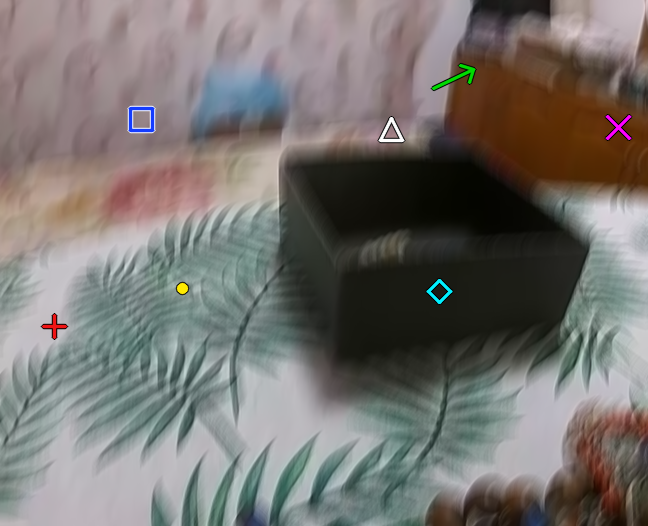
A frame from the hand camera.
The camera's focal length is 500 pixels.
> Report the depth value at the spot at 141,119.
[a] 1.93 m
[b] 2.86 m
a
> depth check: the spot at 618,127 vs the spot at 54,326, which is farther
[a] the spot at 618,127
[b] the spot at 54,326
a
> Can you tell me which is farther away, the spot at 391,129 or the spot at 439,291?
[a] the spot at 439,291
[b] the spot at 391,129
b
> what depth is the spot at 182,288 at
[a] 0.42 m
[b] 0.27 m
b
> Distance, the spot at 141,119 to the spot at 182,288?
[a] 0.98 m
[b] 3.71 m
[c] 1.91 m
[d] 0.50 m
c
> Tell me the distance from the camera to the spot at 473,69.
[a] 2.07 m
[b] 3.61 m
a
